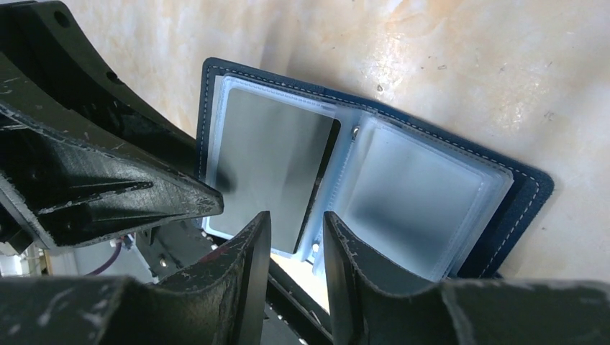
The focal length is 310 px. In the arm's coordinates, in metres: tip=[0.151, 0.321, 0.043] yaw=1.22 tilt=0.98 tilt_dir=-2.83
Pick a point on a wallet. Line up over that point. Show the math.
Wallet: at (310, 151)
Spot straight below the gripper: (318, 210)
Error right in the image ≈ 0.001 m
Error up in the image ≈ 0.031 m
Image right, in the arm's axes = (cos(yaw), sin(yaw)) = (cos(1.22), sin(1.22)) = (0.344, 0.939)
Image up, in the arm's axes = (-sin(yaw), cos(yaw)) = (-0.939, 0.344)
Move = error right · image right + error up · image up = 0.001 · (0.344, 0.939) + 0.031 · (-0.939, 0.344) = (-0.029, 0.012) m
New position = tip + move = (0.151, 0.321) + (-0.029, 0.012) = (0.122, 0.333) m
Length of the move = √((-0.029)² + 0.012²) = 0.031 m
Lined up already (within 0.02 m)? 0.031 ≥ 0.02, so no
